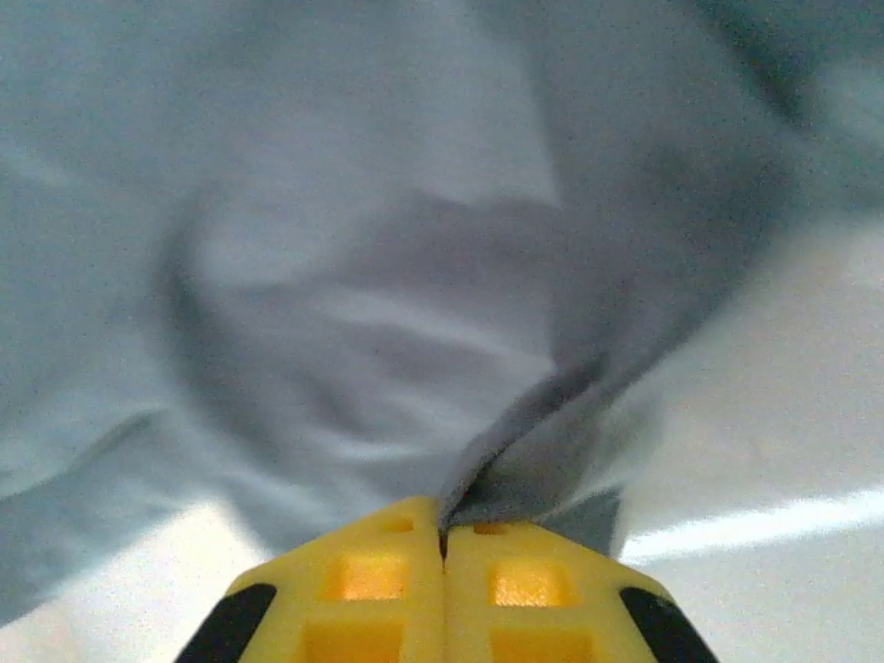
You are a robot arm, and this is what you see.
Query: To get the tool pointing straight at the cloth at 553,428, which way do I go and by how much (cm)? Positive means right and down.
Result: (2, 0)
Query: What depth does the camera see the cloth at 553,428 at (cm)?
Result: 12
